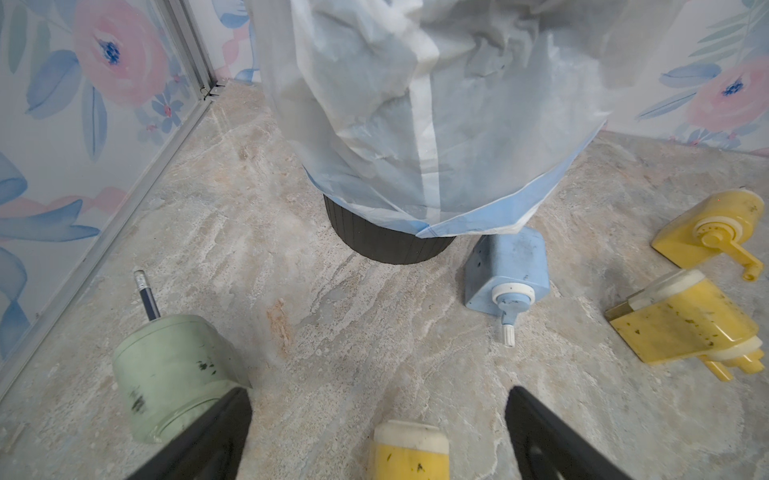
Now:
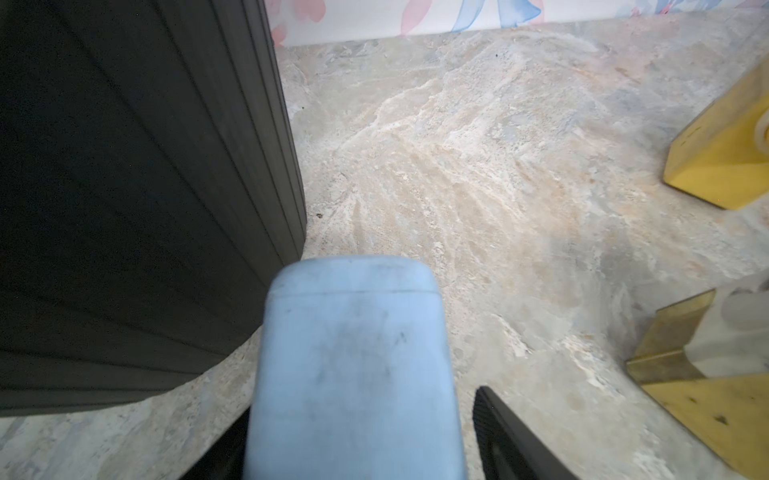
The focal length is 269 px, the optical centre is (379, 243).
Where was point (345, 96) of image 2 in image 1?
hidden
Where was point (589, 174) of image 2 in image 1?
[610, 231]
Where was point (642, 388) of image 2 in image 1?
[610, 323]
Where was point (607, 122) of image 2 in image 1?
[628, 206]
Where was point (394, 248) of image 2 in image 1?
hidden
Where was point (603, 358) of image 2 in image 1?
[595, 309]
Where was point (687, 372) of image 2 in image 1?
[627, 310]
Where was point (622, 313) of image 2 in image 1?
[609, 295]
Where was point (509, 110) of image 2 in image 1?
[572, 184]
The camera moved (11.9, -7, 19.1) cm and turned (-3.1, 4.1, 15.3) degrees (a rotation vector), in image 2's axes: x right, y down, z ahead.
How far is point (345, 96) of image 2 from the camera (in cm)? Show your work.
Same point in image 1: hidden, so can't triangulate
Depth by eye ~ 25.5 cm
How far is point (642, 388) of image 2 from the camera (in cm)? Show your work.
Same point in image 1: (610, 323)
Lens distortion: small, but non-square pixels can throw off triangulation
Depth by eye ~ 13.7 cm
